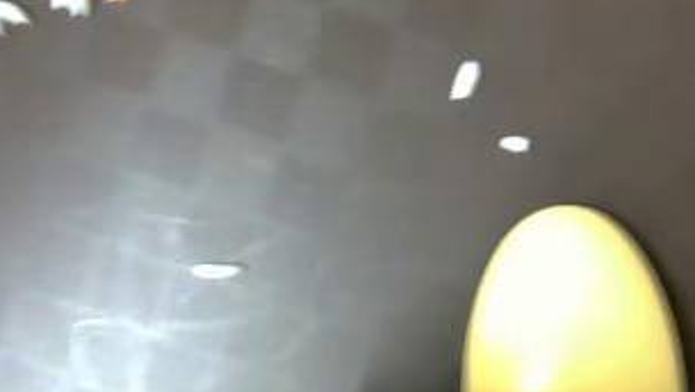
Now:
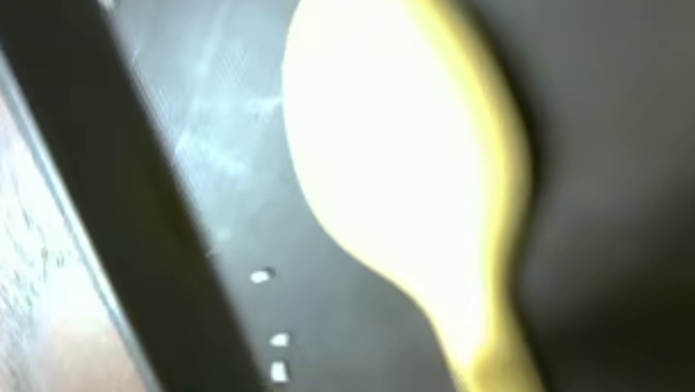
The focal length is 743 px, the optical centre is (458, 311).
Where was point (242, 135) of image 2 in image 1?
out of view
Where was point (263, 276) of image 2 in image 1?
out of view
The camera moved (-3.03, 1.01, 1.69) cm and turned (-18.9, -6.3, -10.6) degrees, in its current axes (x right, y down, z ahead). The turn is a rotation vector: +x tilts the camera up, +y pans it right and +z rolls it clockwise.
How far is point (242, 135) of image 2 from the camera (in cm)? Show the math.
Same point in image 1: out of view, so can't triangulate
Depth ≈ 12.6 cm
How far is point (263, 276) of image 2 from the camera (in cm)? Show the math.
Same point in image 1: out of view, so can't triangulate
Depth ≈ 13.6 cm
